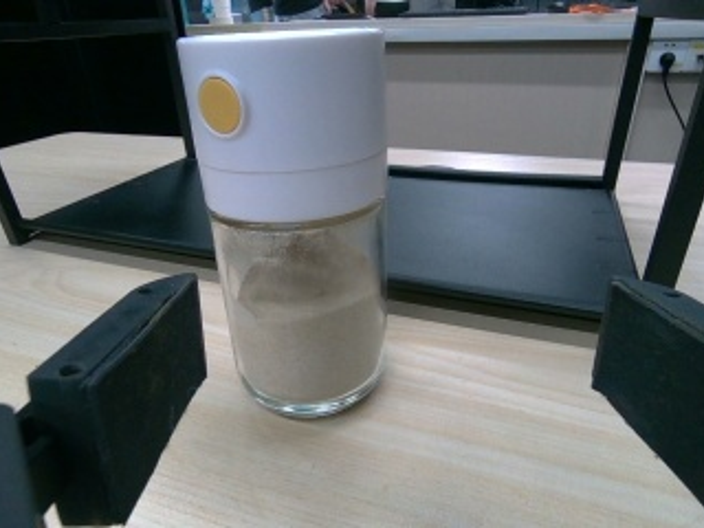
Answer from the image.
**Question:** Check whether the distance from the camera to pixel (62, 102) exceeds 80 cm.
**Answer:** Yes.

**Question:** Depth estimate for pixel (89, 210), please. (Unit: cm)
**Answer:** 34.5 cm from the camera.

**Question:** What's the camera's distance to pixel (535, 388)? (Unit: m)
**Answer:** Around 0.191 m.

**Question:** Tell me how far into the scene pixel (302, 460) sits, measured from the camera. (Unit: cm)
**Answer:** That's 16.2 cm.

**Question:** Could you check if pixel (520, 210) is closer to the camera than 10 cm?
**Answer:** No.

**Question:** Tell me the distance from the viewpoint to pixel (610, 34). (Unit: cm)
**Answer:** About 127.9 cm from the camera.

